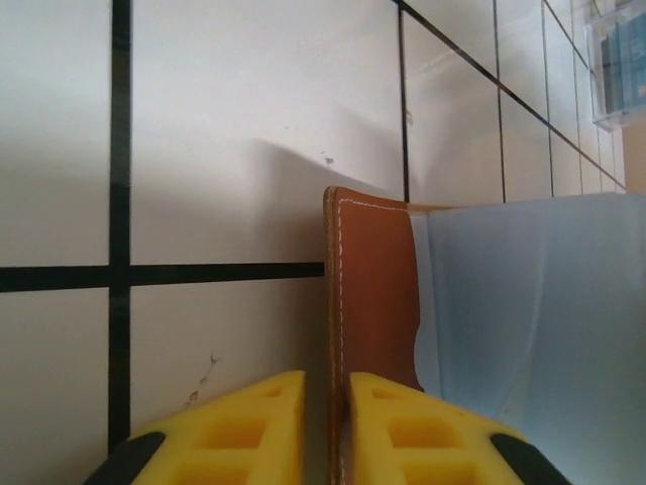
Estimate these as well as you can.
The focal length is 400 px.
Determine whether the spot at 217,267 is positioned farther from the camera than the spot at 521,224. no
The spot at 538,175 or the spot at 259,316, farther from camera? spot at 538,175
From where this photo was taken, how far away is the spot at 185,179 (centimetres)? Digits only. 8
